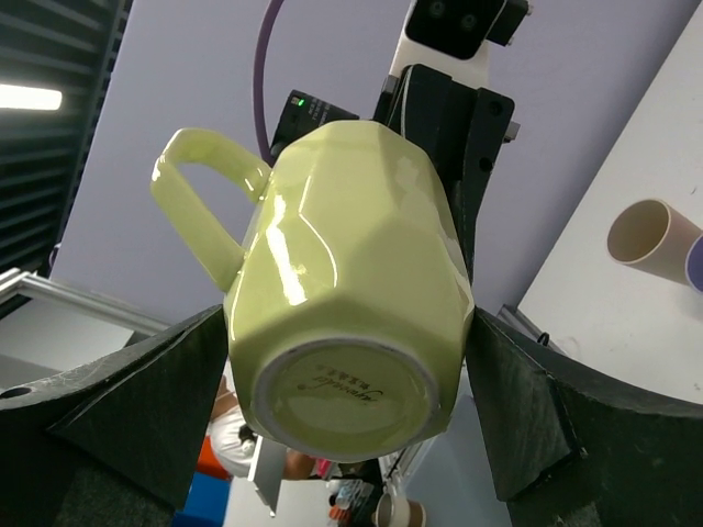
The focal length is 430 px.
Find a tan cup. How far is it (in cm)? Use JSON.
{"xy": [643, 240], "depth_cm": 56.3}
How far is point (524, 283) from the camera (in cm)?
92.6
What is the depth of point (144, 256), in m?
0.831
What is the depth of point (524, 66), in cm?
79.3
